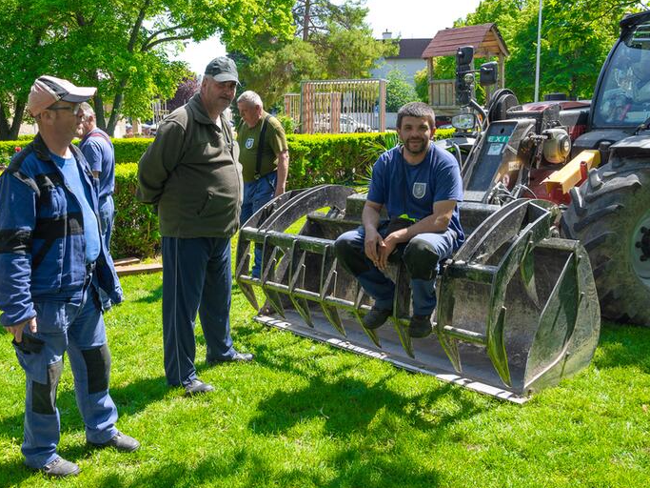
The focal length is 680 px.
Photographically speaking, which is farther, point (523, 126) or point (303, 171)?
point (303, 171)

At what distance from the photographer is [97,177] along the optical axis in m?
5.00

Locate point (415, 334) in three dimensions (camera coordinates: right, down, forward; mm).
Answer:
(544, 547, 4299)

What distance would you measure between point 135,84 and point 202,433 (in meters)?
18.4

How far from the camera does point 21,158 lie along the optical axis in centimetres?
314

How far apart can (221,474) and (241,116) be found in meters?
3.99

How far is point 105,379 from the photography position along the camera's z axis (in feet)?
12.2

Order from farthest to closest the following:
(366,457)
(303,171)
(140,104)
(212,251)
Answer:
(140,104) > (303,171) > (212,251) > (366,457)

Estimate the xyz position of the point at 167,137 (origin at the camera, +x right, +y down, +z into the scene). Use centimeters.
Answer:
(-100, -68, 427)

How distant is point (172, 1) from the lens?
2065 centimetres

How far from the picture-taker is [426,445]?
3.99m

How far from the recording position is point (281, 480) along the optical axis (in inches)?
142

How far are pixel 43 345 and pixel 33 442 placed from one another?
0.62 meters

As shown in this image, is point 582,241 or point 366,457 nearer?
point 366,457

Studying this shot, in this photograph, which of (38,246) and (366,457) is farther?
(366,457)

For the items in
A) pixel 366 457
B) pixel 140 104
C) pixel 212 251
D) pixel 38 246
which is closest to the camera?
pixel 38 246

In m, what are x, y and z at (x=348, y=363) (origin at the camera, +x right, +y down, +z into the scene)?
(0.17, 0.88, 5.17)

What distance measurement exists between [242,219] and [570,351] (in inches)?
155

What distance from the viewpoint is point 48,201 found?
316 centimetres

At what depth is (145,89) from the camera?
21329mm

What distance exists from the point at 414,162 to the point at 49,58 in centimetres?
1864

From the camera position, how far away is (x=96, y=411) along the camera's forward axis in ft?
12.3

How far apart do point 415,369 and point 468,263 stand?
0.81m
